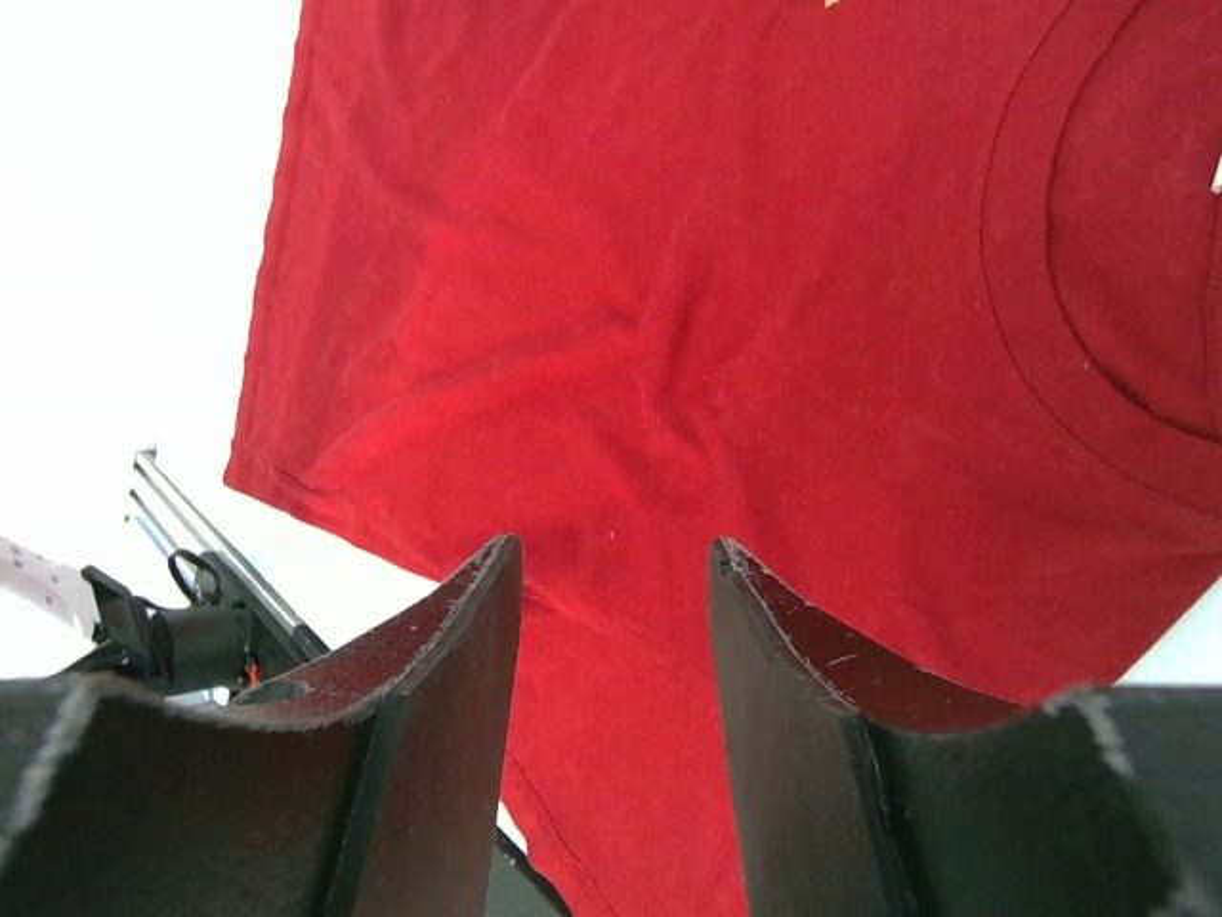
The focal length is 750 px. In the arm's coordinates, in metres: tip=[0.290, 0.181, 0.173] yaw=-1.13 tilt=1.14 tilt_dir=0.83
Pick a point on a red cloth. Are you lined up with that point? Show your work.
Red cloth: pixel (842, 287)
Where the gripper would land, going straight down: (888, 546)
Offset right in the image ≈ -0.011 m
Offset up in the image ≈ 0.096 m
Image right, in the arm's axes = (cos(yaw), sin(yaw)) = (cos(-1.13), sin(-1.13)) = (0.427, -0.904)
Image up, in the arm's axes = (-sin(yaw), cos(yaw)) = (0.904, 0.427)
Move = offset right × image right + offset up × image up = -0.011 × (0.427, -0.904) + 0.096 × (0.904, 0.427) = (0.082, 0.051) m
New position = tip + move = (0.290, 0.181) + (0.082, 0.051) = (0.372, 0.232) m
Distance to move = √(0.082² + 0.051²) = 0.097 m
Lined up (within 0.02 m)? 0.097 ≥ 0.02, so no
